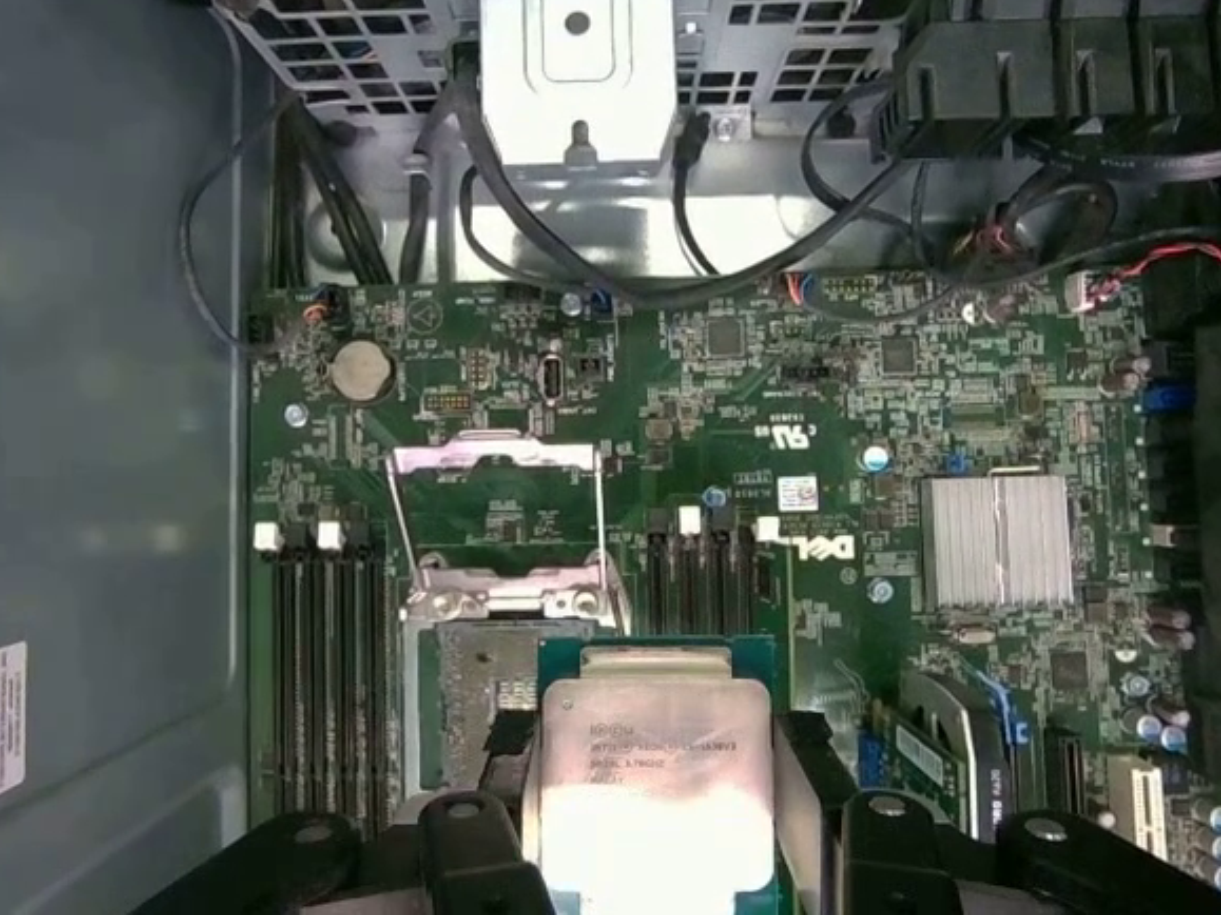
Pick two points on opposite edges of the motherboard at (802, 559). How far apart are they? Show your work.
Real size ≈ 29.5 cm
Endpoints: (253, 537), (1159, 574)
Size in pixels = √((1159 - 253)² + (574 - 537)²) = 907 px
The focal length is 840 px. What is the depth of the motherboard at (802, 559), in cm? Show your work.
Depth = focal length · real size / size in pixels = 840 · 29.5 / 907 = 27.3 cm
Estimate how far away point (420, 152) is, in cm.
30.0
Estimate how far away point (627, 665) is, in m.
0.162
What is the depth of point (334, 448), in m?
0.283
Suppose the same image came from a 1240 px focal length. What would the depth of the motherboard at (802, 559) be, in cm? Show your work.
Depth = focal length · real size / size in pixels = 1240 · 29.5 / 907 = 40.3 cm
